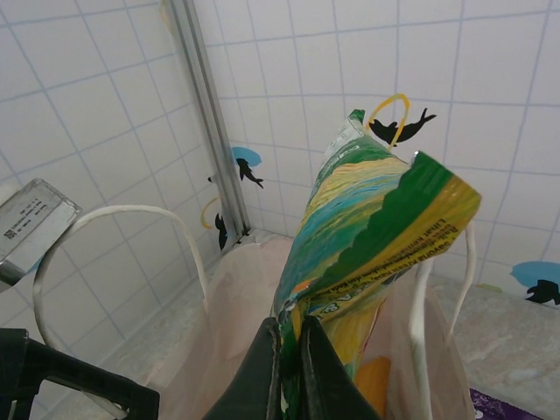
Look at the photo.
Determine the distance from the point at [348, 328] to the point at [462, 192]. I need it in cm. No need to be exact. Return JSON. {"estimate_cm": 6}
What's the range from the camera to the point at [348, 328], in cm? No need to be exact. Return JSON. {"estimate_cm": 11}
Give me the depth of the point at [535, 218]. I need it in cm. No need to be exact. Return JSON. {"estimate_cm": 45}
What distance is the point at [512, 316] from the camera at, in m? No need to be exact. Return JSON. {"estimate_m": 0.47}
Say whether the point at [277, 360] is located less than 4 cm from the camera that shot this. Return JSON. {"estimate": false}
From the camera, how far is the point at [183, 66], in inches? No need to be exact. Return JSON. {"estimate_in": 23}
